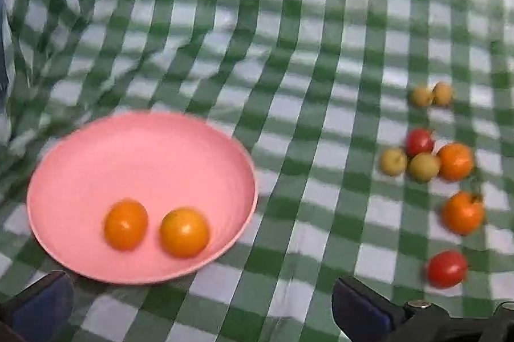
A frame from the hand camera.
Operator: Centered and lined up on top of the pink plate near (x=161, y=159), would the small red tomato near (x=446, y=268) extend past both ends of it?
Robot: No.
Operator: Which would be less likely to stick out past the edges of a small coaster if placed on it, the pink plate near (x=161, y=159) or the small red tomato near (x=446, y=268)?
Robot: The small red tomato.
